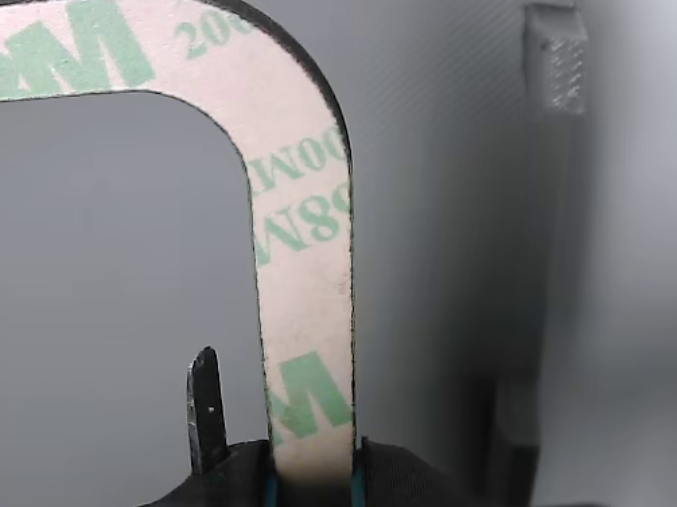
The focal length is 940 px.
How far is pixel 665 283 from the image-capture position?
0.222 meters

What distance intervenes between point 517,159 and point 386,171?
23 millimetres

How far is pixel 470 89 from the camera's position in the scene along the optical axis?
0.504 feet

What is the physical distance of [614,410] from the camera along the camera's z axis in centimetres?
24.3

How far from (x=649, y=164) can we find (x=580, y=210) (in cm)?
2.1

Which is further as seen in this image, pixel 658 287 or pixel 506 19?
pixel 658 287

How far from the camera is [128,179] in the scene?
7.07 inches

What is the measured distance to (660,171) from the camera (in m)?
0.208

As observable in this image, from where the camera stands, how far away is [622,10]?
19.1cm

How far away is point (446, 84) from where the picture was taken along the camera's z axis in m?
0.154

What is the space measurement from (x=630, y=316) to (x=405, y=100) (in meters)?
0.104

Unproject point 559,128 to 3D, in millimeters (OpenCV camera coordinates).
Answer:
(38, -22, 156)

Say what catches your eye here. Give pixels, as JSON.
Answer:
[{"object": "frame strip", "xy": [299, 218]}, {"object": "gray box floor", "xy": [85, 299]}]

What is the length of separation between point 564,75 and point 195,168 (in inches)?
3.00

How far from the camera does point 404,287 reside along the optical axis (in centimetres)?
18.0

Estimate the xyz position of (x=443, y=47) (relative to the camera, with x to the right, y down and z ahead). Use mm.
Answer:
(17, -34, 151)

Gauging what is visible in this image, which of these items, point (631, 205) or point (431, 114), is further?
point (631, 205)
